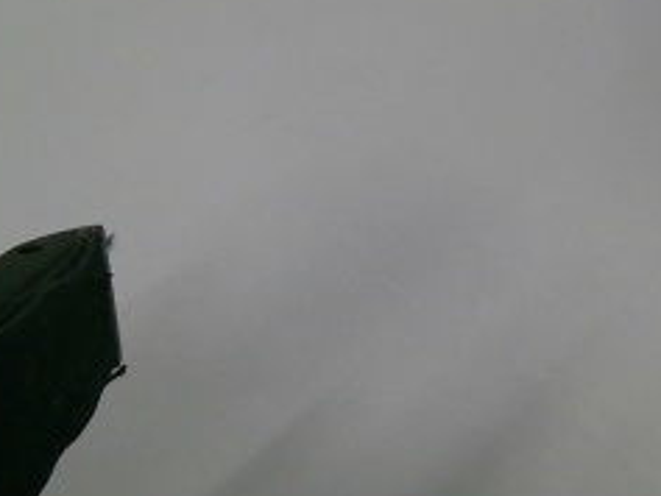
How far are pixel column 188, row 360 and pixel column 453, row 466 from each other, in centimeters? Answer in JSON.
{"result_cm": 6}
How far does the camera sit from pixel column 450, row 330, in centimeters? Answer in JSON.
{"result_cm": 15}
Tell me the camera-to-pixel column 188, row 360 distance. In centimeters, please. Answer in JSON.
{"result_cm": 14}
